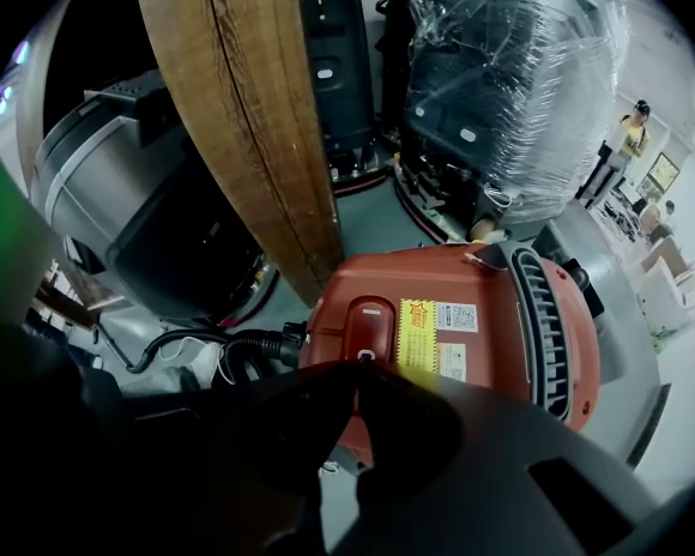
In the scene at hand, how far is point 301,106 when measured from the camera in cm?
15.2

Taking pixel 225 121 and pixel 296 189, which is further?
pixel 296 189

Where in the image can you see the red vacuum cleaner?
(484,321)

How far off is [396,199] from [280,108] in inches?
30.54

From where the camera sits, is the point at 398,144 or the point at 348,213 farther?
the point at 398,144

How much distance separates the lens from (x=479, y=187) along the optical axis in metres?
0.452

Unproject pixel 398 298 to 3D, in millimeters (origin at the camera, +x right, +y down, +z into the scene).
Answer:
(40, 17, 141)

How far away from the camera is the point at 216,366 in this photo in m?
0.478

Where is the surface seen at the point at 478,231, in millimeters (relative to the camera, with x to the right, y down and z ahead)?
(509, -176, 595)

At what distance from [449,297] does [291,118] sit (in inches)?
9.90

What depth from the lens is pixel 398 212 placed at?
2.607 feet

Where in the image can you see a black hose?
(239,348)

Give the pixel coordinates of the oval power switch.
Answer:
(367, 326)

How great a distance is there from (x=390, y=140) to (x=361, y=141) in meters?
0.447

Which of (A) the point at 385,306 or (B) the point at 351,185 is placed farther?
(B) the point at 351,185

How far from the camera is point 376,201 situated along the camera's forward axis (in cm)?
84.0

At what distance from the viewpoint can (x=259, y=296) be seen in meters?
0.600

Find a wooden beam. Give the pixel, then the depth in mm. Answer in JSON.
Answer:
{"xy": [243, 116], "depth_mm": 149}

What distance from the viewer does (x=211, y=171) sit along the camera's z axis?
0.635 feet

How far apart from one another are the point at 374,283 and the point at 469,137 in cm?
57.4

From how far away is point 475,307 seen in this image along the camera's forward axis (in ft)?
0.430
